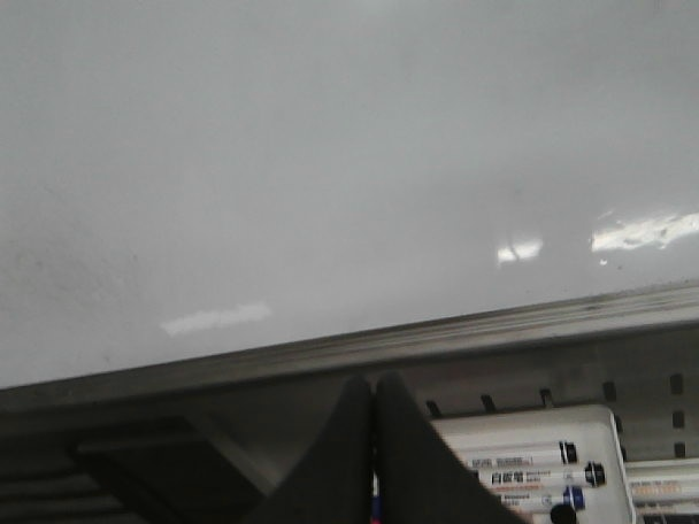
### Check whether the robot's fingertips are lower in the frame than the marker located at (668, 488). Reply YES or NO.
NO

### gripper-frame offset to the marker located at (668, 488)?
right 8.8 inches; down 9.3 inches; forward 9.3 inches

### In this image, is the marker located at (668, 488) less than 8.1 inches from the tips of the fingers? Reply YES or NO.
NO

